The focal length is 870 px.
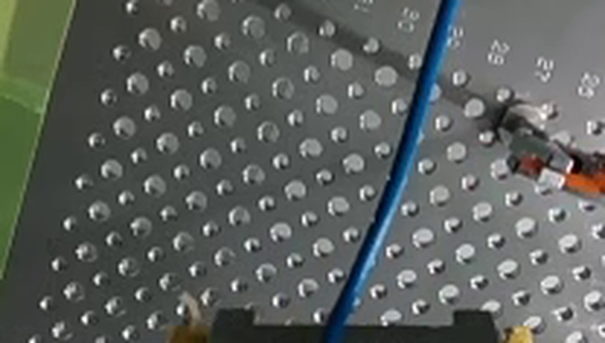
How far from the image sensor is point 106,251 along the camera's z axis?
1.306ft

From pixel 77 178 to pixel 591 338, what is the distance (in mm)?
239

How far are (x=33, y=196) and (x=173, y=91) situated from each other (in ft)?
0.26

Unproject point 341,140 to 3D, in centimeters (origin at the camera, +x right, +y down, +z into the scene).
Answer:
(1.7, -1.3, 38.1)

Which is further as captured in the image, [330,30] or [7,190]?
[7,190]

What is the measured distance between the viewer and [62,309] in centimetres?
40.5

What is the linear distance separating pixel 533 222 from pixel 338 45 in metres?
0.11

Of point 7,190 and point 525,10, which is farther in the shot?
point 7,190

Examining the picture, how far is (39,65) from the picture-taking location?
1.275 ft

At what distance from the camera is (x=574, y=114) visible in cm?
36.6

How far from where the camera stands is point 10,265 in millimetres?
404

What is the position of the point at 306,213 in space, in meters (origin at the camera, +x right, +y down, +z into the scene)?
(0.002, 0.019, 0.388)

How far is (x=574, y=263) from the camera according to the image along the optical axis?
0.38m

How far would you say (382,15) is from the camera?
37.0 centimetres

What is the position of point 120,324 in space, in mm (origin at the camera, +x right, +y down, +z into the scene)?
(-83, 70, 403)

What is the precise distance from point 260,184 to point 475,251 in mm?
99

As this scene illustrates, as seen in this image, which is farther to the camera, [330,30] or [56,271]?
[56,271]

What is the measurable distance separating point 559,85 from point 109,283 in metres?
0.22

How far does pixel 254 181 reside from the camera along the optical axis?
0.39 m

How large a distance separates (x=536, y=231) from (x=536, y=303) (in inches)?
1.29

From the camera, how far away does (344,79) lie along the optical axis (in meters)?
0.38
